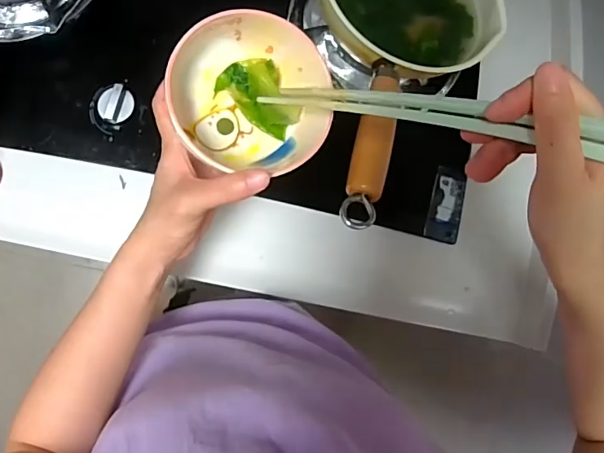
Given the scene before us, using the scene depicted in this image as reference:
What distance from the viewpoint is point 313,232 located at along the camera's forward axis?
556 millimetres

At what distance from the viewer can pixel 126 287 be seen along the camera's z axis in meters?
0.342

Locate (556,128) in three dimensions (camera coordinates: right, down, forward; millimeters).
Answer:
(114, -45, 201)

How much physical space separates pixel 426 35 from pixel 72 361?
45.0 cm

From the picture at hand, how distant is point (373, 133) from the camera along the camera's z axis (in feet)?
1.323

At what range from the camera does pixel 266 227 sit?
1.785 feet

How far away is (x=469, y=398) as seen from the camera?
0.736 meters

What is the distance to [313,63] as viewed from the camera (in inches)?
13.65

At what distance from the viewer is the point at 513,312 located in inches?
23.59

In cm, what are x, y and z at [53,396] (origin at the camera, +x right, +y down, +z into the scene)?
(-18.5, 12.7, 32.9)

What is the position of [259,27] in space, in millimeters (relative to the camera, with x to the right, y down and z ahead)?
(-27, -142, 335)

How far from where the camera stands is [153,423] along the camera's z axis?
27.5 cm

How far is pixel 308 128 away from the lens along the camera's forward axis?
1.172 ft
